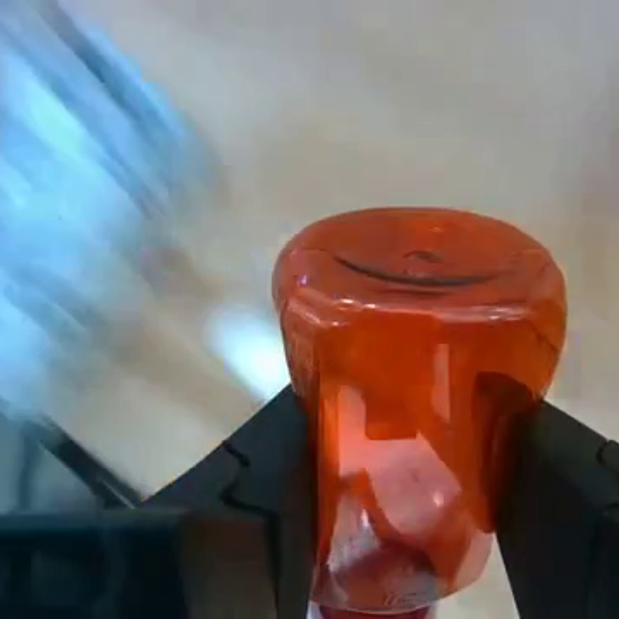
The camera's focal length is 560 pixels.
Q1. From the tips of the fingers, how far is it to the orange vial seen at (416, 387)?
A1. Distance is 0.037 m.

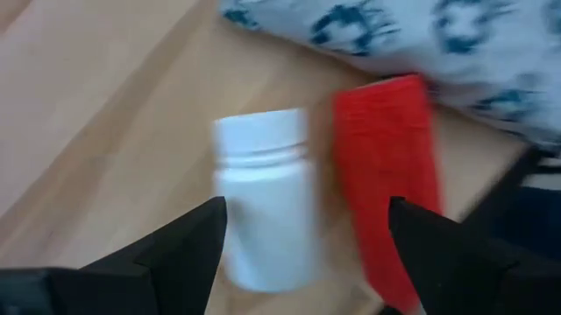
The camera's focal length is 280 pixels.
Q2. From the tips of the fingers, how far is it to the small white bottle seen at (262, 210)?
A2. Distance is 0.025 m.

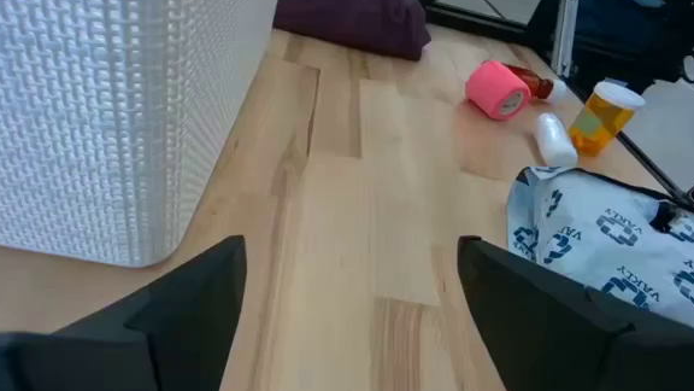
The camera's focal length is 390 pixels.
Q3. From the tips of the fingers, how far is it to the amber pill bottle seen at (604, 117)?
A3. Distance is 0.420 m.

